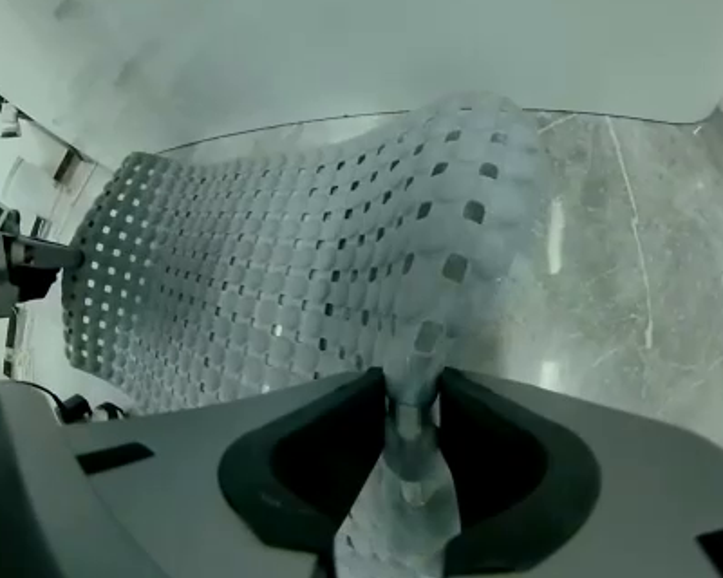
Taking the spot at pixel (x=561, y=152) as the reference, how far behind it is the spot at pixel (x=342, y=87) in depth?
Answer:
65 mm.
How much distance lies between the spot at pixel (x=270, y=284) and the spot at pixel (x=342, y=87), point to point?
Answer:
207 mm.
how far away is the spot at pixel (x=611, y=100) from the camera in this shot
Answer:
138 mm.
what's the real distance the spot at pixel (x=611, y=100) to the spot at pixel (x=642, y=273)
Answer:
156 mm.
How far is the spot at pixel (x=355, y=297) from where the picture was taken?
Answer:
200 mm.
